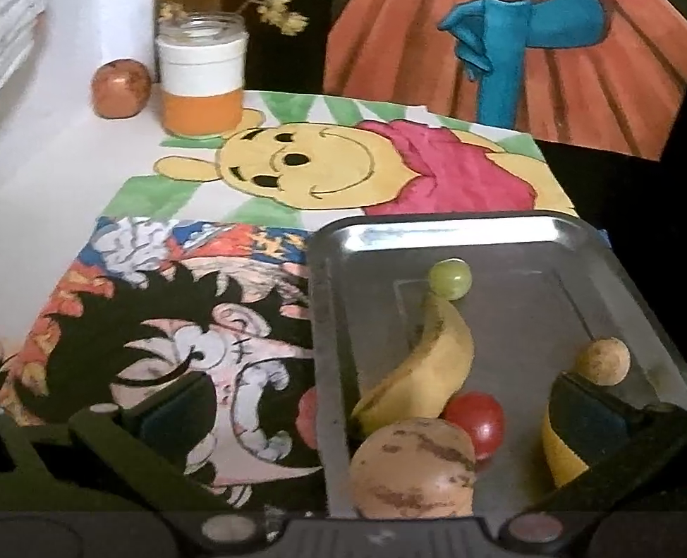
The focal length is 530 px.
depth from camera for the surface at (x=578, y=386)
Approximately 118 millimeters.
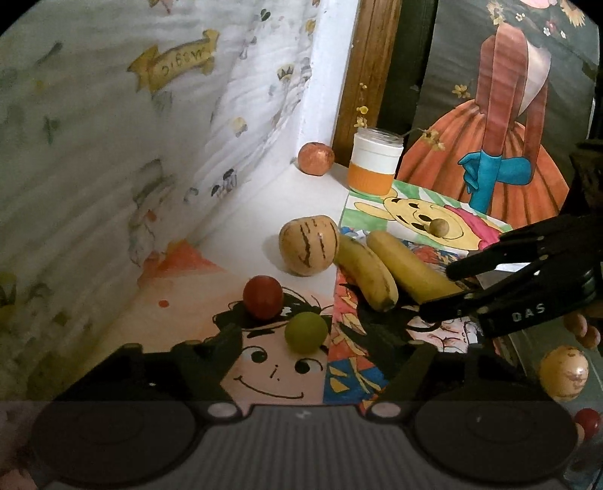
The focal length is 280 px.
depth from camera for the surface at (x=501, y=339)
Approximately 211 millimeters.
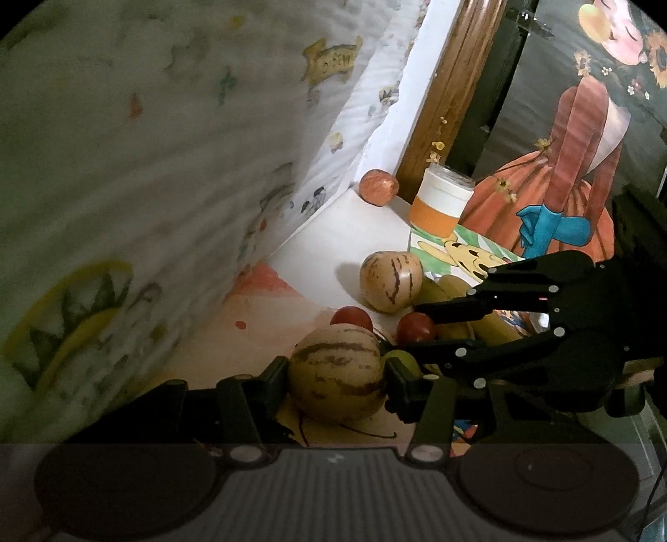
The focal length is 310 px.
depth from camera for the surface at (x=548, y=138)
Approximately 582 millimeters.
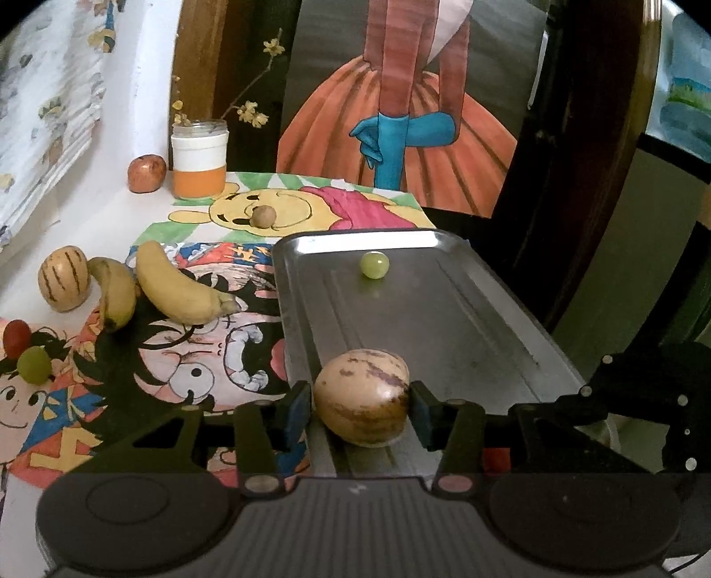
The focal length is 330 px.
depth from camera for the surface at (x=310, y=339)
Approximately 226 millimeters.
